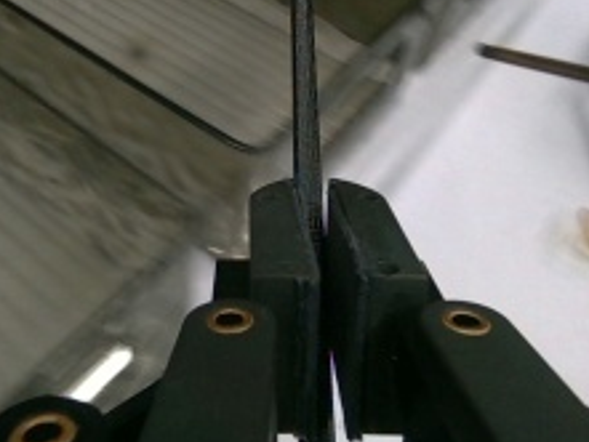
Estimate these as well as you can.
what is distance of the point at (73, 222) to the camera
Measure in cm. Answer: Around 25 cm.
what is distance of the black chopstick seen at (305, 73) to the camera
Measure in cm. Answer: Around 12 cm.
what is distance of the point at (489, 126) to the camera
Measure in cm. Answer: Around 32 cm.
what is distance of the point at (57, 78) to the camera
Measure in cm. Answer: Around 22 cm.
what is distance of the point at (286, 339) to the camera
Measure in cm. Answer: Around 8 cm.
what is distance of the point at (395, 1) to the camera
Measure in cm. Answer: Around 31 cm.
